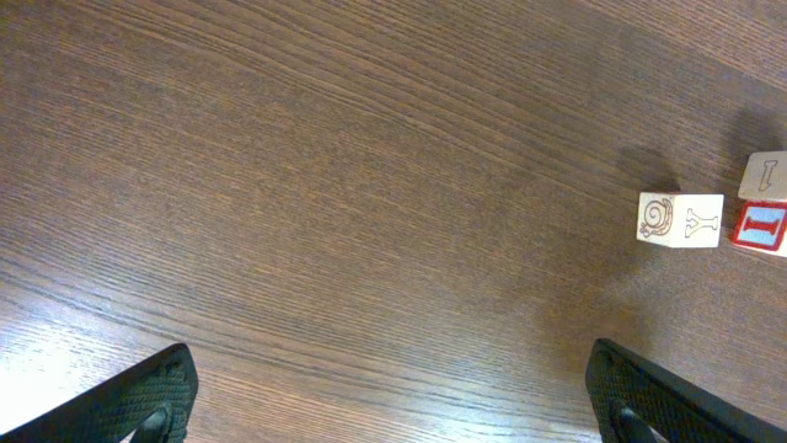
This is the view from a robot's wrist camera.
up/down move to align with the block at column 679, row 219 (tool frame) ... down: 2.5 cm
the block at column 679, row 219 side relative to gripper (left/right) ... right
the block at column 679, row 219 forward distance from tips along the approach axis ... 13.1 cm
